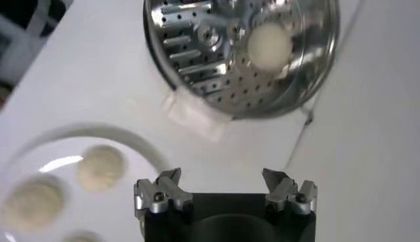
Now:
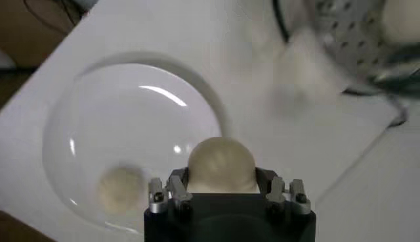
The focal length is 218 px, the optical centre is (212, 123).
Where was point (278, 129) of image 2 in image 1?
[214, 156]
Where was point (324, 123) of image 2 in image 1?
[252, 139]
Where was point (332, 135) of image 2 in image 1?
[262, 147]
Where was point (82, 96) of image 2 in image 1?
[16, 184]
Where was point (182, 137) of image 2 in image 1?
[127, 191]
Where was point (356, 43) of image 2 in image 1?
[236, 80]
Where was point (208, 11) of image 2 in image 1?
[120, 76]
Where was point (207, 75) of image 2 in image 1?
[135, 129]
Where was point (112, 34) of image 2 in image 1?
[35, 118]
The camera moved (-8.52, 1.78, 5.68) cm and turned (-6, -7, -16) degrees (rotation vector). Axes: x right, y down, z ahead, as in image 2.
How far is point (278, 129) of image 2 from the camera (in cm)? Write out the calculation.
In image 1: (214, 156)
Lens distortion: small
With the camera's turn undone = (214, 156) rotated by (6, 7, 16) degrees = (234, 136)
Shift in x = 234 − 278 = -44 px
Pixels from centre = 234 − 212 = 22 px
Depth = (focal length × move right − pixels from centre × move ahead) / shift = (218 × (-8.52) − 22 × 5.68) / (-44) = (-1857.36 − 124.96) / (-44) = -1982.32 / (-44) = 45.1 cm
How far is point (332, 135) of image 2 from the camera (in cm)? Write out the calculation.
In image 1: (262, 147)
Lens distortion: small
With the camera's turn undone = (262, 147) rotated by (6, 7, 16) degrees = (284, 142)
Shift in x = 284 − 332 = -48 px
Pixels from centre = 284 − 212 = 72 px
Depth = (focal length × move right − pixels from centre × move ahead) / shift = (218 × (-8.52) − 72 × 5.68) / (-48) = (-1857.36 − 408.96) / (-48) = -2266.32 / (-48) = 47.2 cm
